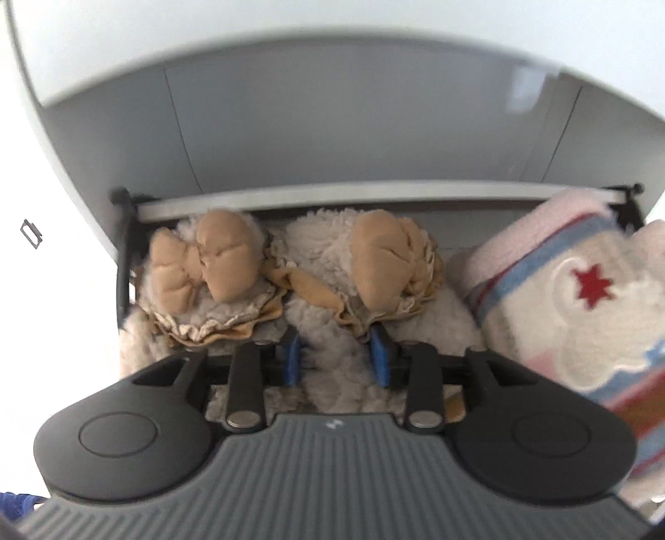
If you measured straight from pixel (453,89) to pixel (241,315) with a ruler, what would you get? Reply in plain English.
Answer:
My estimate is 23.9 centimeters.
Depth of pixel (241,315) from the viewer? Reply in plain English.
Answer:
Close to 12.2 centimeters.
Quick one: depth of pixel (453,89)? Reply in plain English.
Answer:
It's 22.1 centimeters away.
How far away from the viewer does pixel (541,90) sit? Reply in plain English.
Answer:
About 21.4 centimeters.
Estimate the distance between the camera and pixel (350,153). Reply in plain English.
Answer:
Estimated at 27.0 centimeters.
How much further from the camera does pixel (241,86) appear to be than pixel (181,248)? Reply in plain English.
Answer:
The gap is 7.7 centimeters.
